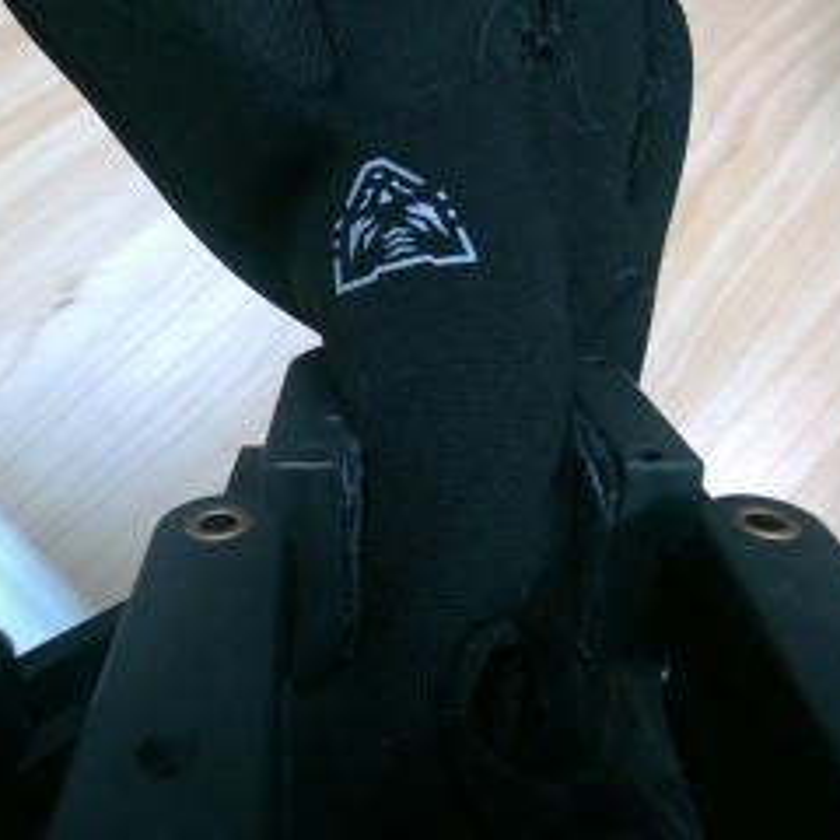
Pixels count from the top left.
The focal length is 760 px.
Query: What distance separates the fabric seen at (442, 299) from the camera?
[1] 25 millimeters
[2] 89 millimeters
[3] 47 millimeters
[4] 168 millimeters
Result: [2] 89 millimeters
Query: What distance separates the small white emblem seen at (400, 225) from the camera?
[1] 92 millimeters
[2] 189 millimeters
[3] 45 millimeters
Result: [1] 92 millimeters
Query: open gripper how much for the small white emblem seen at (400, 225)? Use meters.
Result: 0.014 meters
